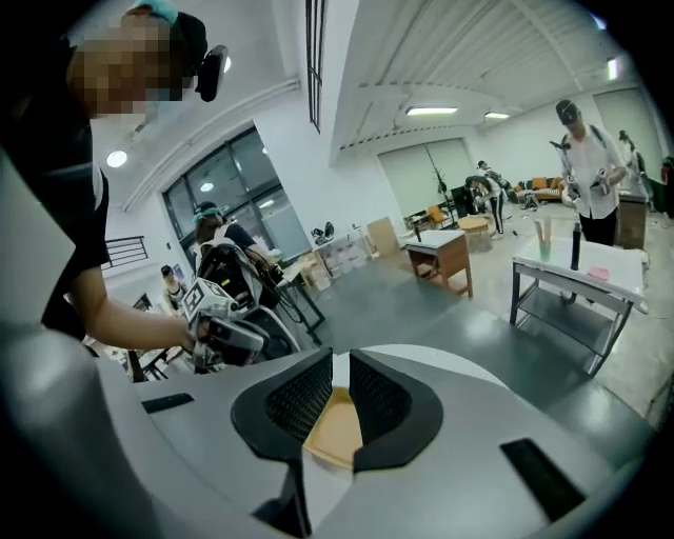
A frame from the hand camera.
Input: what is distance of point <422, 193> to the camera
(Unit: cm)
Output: 372.2 centimeters
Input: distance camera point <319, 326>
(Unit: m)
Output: 1.841 meters
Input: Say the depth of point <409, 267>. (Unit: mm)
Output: 2265 millimeters
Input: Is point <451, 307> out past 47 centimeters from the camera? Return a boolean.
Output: true
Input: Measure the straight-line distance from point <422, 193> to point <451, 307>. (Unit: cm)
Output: 372.1 centimeters
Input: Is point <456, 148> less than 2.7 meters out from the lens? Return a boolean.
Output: false
